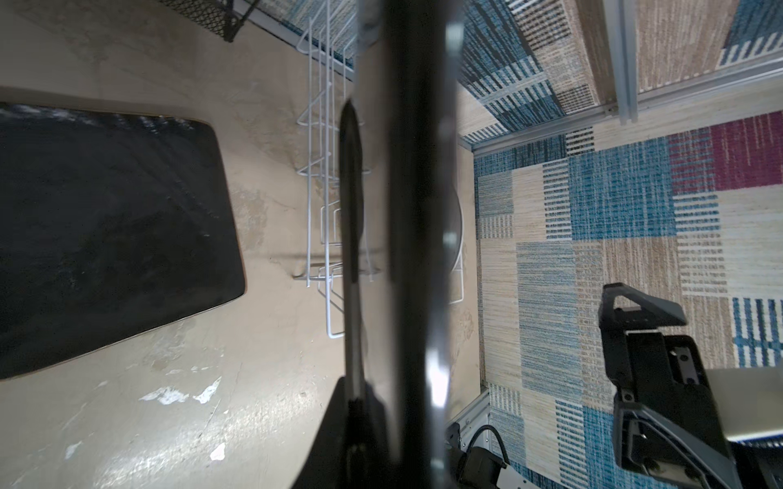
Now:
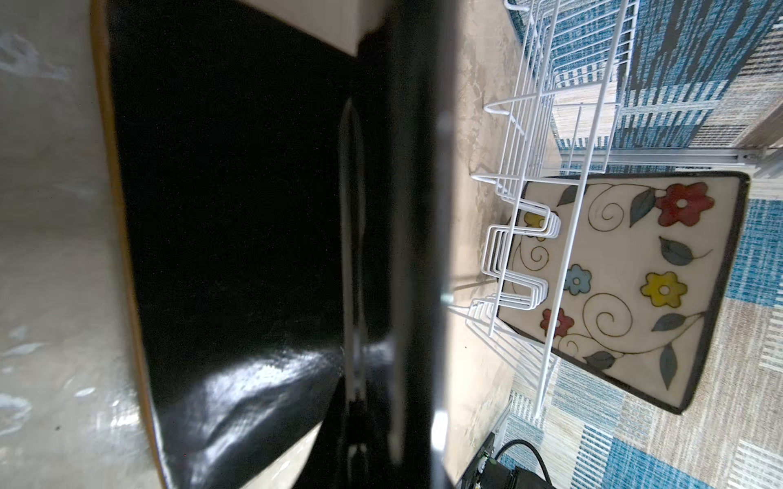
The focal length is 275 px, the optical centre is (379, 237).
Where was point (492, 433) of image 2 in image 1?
[457, 426]
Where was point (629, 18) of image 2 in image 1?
hidden
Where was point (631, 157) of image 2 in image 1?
[530, 134]
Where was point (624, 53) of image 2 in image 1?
hidden
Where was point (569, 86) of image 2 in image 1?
hidden
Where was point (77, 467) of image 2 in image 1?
out of view
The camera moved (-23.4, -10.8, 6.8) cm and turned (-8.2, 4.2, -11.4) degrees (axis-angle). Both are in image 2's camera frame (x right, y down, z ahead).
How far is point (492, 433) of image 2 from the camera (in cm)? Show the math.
In image 1: (457, 426)
Lens distortion: small, but non-square pixels can throw off triangulation
Estimated depth ≈ 71.1 cm
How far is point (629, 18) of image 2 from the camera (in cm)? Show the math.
In image 1: hidden, so can't triangulate
Estimated depth ≈ 35.2 cm
